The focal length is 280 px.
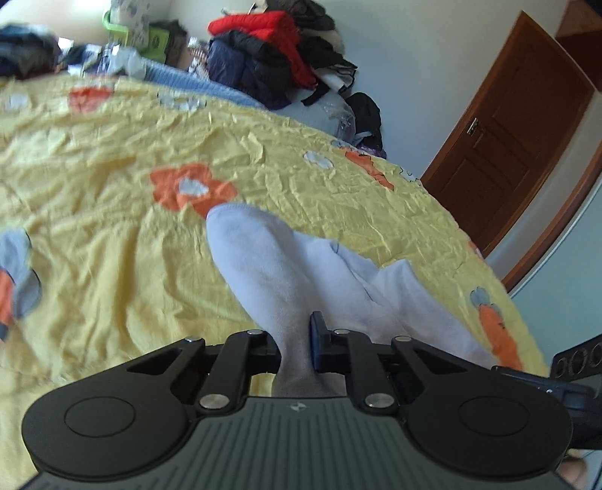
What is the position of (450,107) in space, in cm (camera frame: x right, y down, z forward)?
(109.6, -102.2, 160.6)

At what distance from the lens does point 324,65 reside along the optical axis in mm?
1340

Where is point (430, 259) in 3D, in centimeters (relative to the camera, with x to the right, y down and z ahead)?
(20.7, 1.3, 40.2)

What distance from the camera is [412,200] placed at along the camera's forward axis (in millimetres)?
579

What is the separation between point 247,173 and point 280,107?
1.261 metres

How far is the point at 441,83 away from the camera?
1532 mm

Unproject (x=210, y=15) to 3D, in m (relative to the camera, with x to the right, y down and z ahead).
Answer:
(-0.710, -1.937, 1.627)

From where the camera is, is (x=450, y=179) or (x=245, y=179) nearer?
(x=245, y=179)

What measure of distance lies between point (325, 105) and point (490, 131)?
1262mm

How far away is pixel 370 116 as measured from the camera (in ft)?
5.494

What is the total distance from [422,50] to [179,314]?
2.135 meters

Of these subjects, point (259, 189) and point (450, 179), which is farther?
point (450, 179)

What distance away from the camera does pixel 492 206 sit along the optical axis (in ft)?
6.038

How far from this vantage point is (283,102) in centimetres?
139.2

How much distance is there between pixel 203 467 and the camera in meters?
0.039

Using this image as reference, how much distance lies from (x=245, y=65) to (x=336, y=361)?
1.450m

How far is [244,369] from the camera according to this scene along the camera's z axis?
7.5cm

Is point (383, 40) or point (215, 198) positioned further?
point (383, 40)

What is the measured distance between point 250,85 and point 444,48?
140.2 centimetres

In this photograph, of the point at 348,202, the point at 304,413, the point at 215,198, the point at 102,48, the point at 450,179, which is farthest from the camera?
the point at 450,179

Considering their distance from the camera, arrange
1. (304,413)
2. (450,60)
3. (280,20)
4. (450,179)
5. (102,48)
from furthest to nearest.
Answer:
(450,179), (450,60), (280,20), (102,48), (304,413)

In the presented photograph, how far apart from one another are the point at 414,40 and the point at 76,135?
81.32 inches

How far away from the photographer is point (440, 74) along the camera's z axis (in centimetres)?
150.0
